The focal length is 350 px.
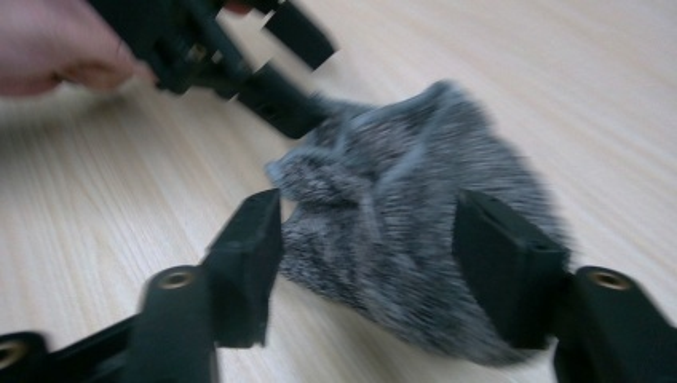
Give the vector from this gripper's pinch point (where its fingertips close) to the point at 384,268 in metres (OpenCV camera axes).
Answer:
(0.012, 0.028, 0.043)

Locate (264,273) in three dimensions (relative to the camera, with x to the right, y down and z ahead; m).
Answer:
(-0.017, 0.019, 0.080)

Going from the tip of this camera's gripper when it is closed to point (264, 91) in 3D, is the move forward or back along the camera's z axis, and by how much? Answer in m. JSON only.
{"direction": "forward", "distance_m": 0.049}

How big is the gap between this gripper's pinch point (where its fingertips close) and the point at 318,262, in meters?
0.068

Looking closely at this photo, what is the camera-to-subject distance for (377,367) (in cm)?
16.1

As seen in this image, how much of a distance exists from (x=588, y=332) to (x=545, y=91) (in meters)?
0.234

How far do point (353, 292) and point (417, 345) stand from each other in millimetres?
37

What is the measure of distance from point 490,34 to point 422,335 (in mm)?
242

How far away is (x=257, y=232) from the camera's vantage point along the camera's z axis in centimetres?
7.8

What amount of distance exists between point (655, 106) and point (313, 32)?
0.239 metres

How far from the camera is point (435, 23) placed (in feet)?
0.923

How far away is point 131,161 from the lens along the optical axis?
0.217 m

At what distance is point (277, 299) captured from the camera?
177 mm

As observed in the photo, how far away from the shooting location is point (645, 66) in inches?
10.14

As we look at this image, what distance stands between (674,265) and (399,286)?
0.158m

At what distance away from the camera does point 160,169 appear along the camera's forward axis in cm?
21.4

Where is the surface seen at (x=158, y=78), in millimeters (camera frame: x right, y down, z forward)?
(-74, -47, 144)

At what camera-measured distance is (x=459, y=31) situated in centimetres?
27.6

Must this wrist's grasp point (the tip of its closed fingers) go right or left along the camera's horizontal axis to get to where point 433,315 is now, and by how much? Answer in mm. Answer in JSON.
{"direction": "right", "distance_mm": 30}

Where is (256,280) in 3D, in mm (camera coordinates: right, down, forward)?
(-18, 19, 75)

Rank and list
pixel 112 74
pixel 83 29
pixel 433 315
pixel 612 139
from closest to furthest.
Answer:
pixel 433 315, pixel 83 29, pixel 112 74, pixel 612 139

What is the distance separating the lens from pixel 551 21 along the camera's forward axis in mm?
282

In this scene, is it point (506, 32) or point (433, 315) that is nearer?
point (433, 315)

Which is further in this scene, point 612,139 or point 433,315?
point 612,139

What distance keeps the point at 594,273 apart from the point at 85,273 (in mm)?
219

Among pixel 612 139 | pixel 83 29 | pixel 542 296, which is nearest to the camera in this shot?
pixel 542 296

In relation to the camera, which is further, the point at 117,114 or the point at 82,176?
the point at 117,114
